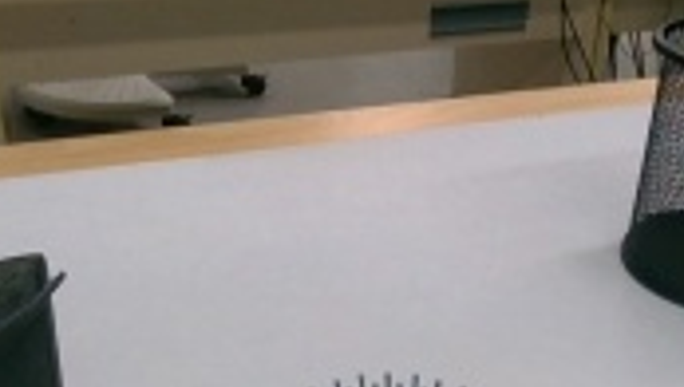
In terms of depth, which comes first from the camera: pixel 207,84 or pixel 614,333? Use a full sentence. -> Between pixel 207,84 and pixel 614,333, the one closer to the camera is pixel 614,333.
Does pixel 551,211 fall at a range of less than 20 centimeters from the camera? (yes/no) -> No.
depth of pixel 17,242 relative to pixel 5,349, how much more
Answer in cm. A rough figure will do. Use a full sentence. -> The extra depth of pixel 17,242 over pixel 5,349 is 29 centimeters.
Which is nearest the camera out of pixel 207,9 and pixel 670,238? Use a full sentence. -> Of pixel 207,9 and pixel 670,238, the shallower in depth is pixel 670,238.
distance from pixel 614,333 to pixel 670,238 (cm)? A rough figure will do. Use a full sentence. -> The real-world distance between pixel 614,333 and pixel 670,238 is approximately 5 centimeters.
